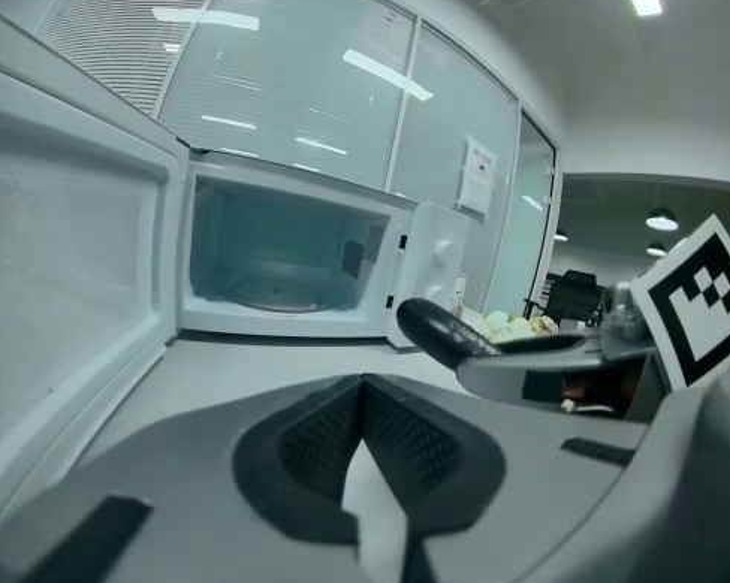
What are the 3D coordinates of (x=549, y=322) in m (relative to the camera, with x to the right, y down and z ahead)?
(1.660, 0.312, 1.726)

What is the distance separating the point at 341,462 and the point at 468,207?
151.9cm

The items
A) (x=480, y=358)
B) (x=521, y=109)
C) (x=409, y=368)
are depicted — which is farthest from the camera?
(x=521, y=109)

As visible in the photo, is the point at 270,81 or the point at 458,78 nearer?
the point at 270,81

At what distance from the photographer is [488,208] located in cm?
139.3

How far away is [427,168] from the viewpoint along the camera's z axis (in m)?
1.09

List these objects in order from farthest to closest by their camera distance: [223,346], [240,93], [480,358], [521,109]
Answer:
[521,109] > [240,93] > [223,346] > [480,358]

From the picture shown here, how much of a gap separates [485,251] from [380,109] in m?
1.17

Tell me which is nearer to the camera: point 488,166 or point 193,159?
point 193,159

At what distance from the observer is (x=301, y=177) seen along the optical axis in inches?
10.30

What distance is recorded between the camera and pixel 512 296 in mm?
1890

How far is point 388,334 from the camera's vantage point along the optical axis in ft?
1.28

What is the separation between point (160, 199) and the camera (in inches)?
6.62

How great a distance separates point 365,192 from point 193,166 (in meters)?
0.23

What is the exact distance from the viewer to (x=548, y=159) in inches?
66.99

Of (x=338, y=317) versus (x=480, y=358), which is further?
(x=338, y=317)

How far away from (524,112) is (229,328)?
8.056 feet

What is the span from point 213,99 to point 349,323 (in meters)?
1.02

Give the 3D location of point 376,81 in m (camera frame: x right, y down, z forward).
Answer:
(0.062, -1.017, 0.827)

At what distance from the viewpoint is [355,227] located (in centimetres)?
46.5

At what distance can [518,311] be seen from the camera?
2038 millimetres

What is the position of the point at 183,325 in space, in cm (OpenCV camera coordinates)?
(-24.3, 5.1, 25.4)

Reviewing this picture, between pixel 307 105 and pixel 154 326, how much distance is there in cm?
100.9
